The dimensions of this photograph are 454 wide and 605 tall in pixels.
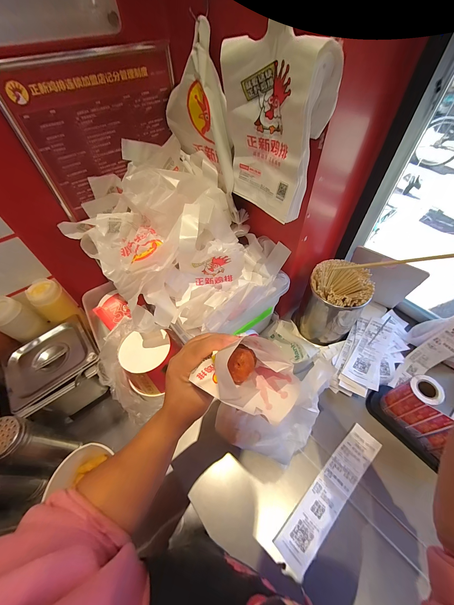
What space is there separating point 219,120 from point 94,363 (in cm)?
52.0

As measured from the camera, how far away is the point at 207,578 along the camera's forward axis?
0.924 ft

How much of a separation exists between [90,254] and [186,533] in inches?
22.99

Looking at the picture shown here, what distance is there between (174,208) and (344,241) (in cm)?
41.5

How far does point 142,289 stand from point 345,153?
0.500 meters

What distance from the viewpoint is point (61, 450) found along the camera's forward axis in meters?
0.472

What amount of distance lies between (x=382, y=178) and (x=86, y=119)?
1.832 feet

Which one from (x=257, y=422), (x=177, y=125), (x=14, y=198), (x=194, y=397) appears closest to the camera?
(x=194, y=397)

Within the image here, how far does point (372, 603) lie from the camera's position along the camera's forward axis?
34.6 cm

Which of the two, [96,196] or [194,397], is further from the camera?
[96,196]

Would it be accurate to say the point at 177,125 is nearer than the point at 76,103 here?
No

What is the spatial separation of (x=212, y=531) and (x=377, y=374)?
1.419 feet

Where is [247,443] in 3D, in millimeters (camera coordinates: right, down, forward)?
(34, 236, 396)

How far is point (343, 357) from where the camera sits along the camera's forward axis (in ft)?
1.777

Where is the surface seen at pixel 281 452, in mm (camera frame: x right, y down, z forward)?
(97, 267, 422)

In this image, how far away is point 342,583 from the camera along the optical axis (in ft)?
1.187

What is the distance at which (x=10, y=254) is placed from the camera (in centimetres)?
68.1

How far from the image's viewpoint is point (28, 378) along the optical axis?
0.506m

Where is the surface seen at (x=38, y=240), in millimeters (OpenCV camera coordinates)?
(-401, -132, 504)

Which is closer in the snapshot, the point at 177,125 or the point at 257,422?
the point at 257,422

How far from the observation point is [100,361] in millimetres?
495

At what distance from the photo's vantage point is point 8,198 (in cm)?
42.8

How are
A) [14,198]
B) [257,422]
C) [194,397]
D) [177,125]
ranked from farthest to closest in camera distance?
[177,125] → [14,198] → [257,422] → [194,397]
